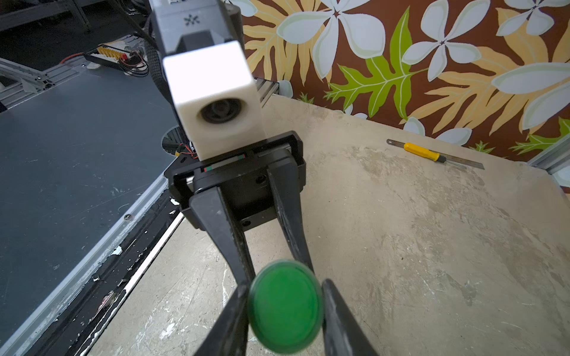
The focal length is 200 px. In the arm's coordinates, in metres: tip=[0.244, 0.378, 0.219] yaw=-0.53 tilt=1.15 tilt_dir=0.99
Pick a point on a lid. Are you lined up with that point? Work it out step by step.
Lid: pixel (285, 307)
Spot straight below the gripper: (285, 291)
Error right in the image ≈ -0.001 m
Error up in the image ≈ -0.008 m
Image right, in the arm's axes = (cos(yaw), sin(yaw)) = (cos(-0.53), sin(-0.53)) = (0.863, -0.506)
Image up, in the arm's axes = (-sin(yaw), cos(yaw)) = (0.506, 0.863)
Move = error right × image right + error up × image up = -0.001 × (0.863, -0.506) + (-0.008) × (0.506, 0.863) = (-0.005, -0.006) m
Goal = tip + move = (0.244, 0.378) + (-0.005, -0.006) = (0.239, 0.372) m
Distance to move = √((-0.005)² + (-0.006)²) = 0.008 m
Lined up (within 0.02 m)? 0.008 < 0.02, so yes
